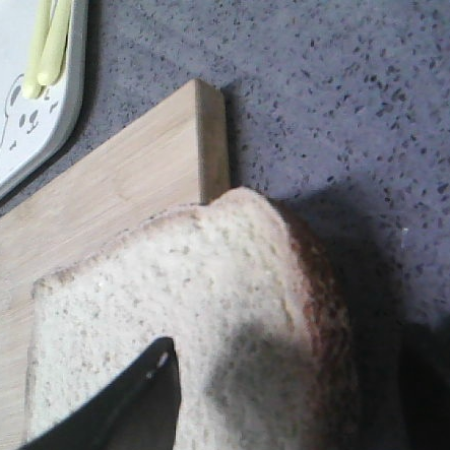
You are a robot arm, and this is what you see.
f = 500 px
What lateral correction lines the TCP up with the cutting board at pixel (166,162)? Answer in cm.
Left 5.1 cm.
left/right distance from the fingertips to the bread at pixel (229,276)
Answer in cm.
Left 1.8 cm.
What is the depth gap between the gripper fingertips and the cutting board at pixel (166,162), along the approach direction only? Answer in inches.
4.0 in.
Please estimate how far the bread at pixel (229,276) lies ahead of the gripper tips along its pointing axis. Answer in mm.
27 mm.
